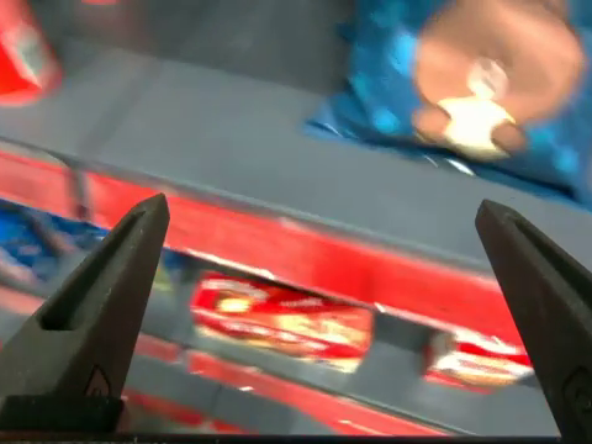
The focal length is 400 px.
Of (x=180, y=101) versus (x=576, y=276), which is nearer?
(x=576, y=276)

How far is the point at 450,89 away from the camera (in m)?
0.229

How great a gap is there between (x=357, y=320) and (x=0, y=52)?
457mm

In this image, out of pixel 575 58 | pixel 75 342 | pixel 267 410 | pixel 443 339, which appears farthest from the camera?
pixel 267 410

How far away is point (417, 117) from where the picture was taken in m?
0.243

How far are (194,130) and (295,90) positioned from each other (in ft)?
0.293

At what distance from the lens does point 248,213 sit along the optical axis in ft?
0.843

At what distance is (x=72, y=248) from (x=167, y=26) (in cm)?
47.1

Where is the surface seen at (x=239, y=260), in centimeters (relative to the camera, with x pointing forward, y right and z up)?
(27.2, -3.8, -2.6)

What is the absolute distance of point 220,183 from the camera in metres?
0.267

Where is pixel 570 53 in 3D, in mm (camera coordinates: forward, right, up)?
(202, 139, 85)

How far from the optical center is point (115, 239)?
0.320 feet

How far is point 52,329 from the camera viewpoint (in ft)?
0.253

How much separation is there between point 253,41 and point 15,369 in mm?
353

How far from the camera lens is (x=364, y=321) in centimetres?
53.2

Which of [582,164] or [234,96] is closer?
[582,164]

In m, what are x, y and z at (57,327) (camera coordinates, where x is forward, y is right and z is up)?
(0.078, -0.046, -0.021)

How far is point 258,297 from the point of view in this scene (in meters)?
0.546

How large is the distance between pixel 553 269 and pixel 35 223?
0.701 meters

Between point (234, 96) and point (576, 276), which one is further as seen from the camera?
point (234, 96)

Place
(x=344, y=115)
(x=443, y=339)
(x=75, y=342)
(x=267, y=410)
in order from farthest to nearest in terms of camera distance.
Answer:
(x=267, y=410) → (x=443, y=339) → (x=344, y=115) → (x=75, y=342)

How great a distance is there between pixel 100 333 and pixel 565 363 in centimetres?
9.5

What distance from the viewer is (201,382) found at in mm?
691
